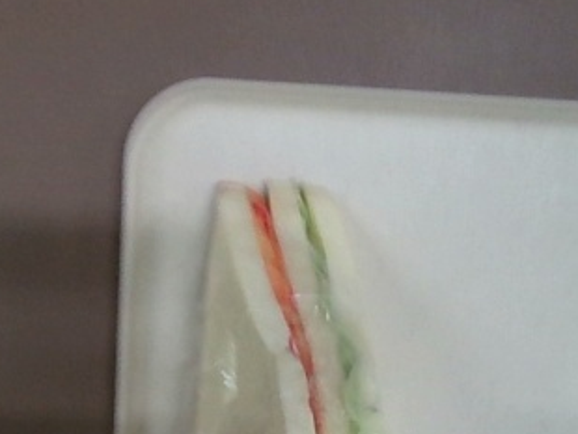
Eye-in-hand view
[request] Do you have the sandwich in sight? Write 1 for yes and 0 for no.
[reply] 1
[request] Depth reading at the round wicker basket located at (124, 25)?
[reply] not in frame
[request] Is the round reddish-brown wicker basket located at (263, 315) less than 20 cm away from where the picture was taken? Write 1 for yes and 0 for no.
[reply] not visible
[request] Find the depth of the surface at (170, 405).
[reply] 30.6 cm
